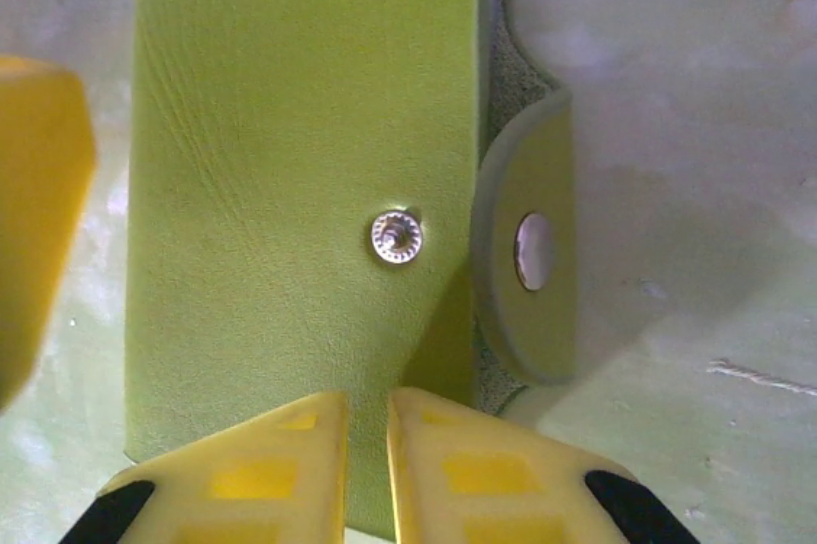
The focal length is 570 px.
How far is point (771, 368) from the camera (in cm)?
8.4
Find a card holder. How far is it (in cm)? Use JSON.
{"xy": [296, 139], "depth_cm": 9.6}
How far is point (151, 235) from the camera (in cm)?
11.5
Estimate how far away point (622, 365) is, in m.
0.093
